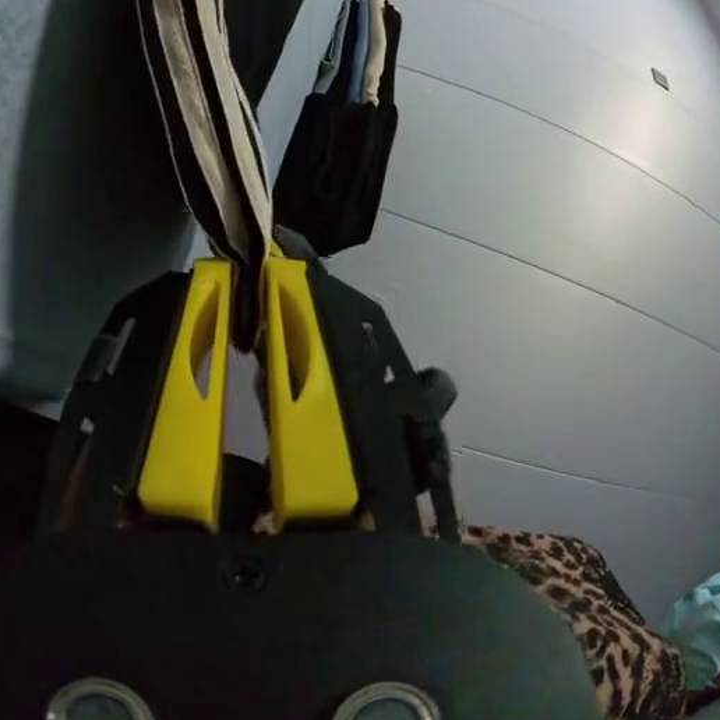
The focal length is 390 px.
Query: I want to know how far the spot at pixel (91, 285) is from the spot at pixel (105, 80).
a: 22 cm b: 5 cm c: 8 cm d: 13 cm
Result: d: 13 cm
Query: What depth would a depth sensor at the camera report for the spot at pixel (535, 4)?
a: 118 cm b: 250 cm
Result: a: 118 cm
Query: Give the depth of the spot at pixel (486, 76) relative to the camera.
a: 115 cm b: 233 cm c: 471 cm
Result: a: 115 cm
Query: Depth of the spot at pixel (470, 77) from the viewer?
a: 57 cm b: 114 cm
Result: b: 114 cm
